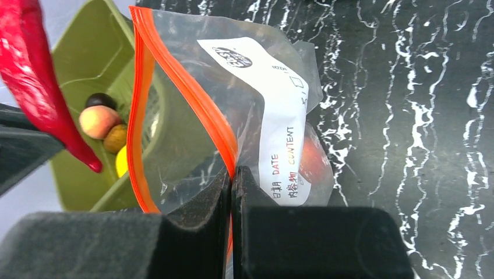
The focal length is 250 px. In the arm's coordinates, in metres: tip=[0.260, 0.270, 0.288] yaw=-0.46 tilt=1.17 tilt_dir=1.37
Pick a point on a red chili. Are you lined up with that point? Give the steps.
Red chili: pixel (26, 63)
Spot straight below the gripper: (330, 186)
Offset right in the picture ≈ -0.099 m
Offset up in the picture ≈ 0.063 m
Picture right, in the arm's axes = (cos(yaw), sin(yaw)) = (cos(-0.46), sin(-0.46)) = (0.896, -0.444)
Picture up, in the arm's axes = (-sin(yaw), cos(yaw)) = (0.444, 0.896)
Move = offset right × picture right + offset up × picture up = -0.099 × (0.896, -0.444) + 0.063 × (0.444, 0.896) = (-0.061, 0.100) m
Target = tip + move = (0.260, 0.270) + (-0.061, 0.100) = (0.199, 0.370) m
Length of the move = √((-0.061)² + 0.100²) = 0.117 m
Lined up (within 0.02 m)? 0.117 ≥ 0.02, so no
